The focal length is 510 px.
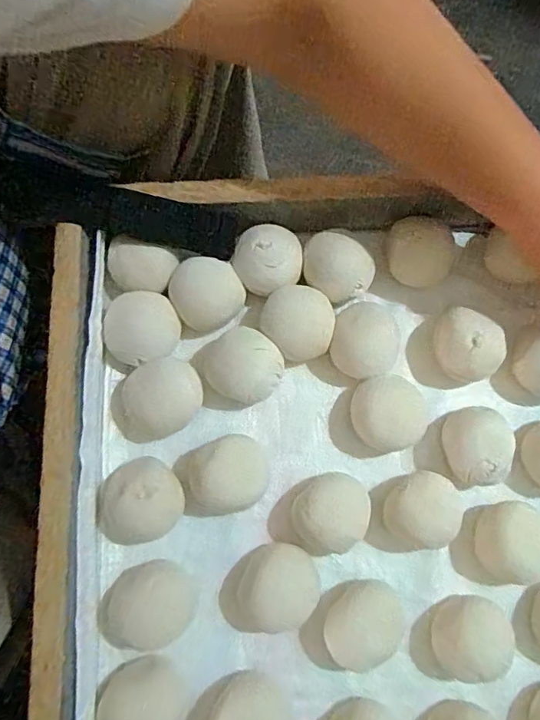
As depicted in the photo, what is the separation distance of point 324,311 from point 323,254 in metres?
0.04

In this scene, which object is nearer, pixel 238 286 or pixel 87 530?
pixel 87 530

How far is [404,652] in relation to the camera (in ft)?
1.22

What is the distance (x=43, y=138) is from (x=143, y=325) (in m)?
0.14

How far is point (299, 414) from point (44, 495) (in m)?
0.18

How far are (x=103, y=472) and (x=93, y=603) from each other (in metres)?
0.09

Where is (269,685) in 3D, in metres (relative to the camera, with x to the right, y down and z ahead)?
(0.001, 0.226, 0.364)

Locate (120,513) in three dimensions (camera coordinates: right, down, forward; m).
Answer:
(-0.097, 0.100, 0.347)

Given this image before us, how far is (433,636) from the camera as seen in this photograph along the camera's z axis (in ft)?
1.18

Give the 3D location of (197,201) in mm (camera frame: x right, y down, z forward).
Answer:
(-52, -115, 375)

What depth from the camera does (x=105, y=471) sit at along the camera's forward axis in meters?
0.38

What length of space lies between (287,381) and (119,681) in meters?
0.23

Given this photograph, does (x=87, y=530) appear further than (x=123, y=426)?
No

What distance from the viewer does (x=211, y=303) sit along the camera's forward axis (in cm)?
39.2

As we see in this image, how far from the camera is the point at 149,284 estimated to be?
15.37 inches

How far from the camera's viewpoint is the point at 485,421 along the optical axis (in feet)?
1.17

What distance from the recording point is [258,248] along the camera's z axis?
38.0 cm

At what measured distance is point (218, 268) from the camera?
38.8cm

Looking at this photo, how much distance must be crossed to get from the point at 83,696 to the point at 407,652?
21.9 centimetres

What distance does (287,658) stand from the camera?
37.1 cm
